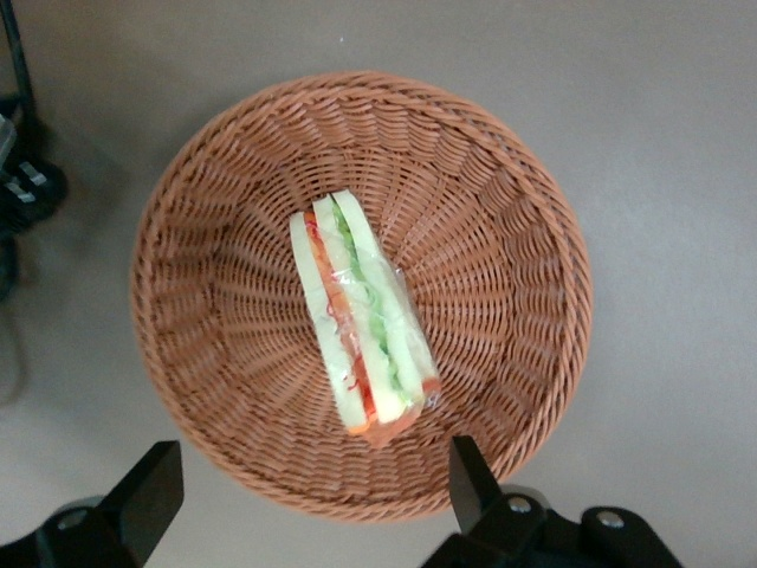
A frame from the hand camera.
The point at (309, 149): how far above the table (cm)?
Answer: 2.0
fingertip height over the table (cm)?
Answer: 18.3
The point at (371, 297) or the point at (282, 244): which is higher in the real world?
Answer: point at (371, 297)
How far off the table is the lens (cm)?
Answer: 33.0
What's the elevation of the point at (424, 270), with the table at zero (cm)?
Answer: 2.0
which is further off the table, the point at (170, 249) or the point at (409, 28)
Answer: point at (170, 249)
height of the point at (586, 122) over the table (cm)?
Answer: 0.0
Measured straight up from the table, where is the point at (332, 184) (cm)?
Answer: 1.6
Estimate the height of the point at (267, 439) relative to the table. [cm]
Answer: 3.0
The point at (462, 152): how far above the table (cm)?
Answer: 3.9
